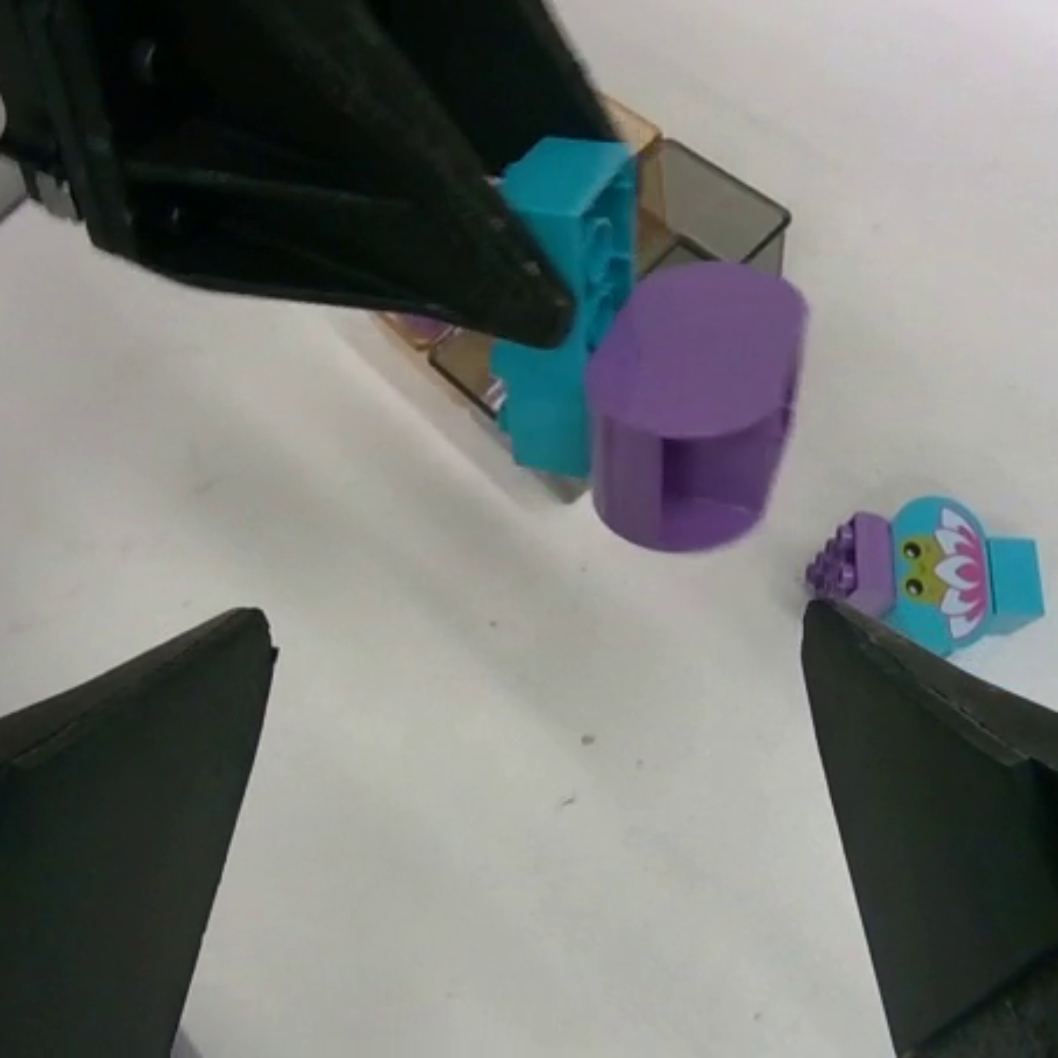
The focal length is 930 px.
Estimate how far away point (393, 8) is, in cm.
17.6
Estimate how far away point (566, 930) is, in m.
0.373
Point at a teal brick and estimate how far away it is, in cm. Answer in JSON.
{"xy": [571, 265], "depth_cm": 16.9}
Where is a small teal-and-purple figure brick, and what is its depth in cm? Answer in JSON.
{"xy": [937, 573], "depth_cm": 35.9}
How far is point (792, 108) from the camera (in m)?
0.512
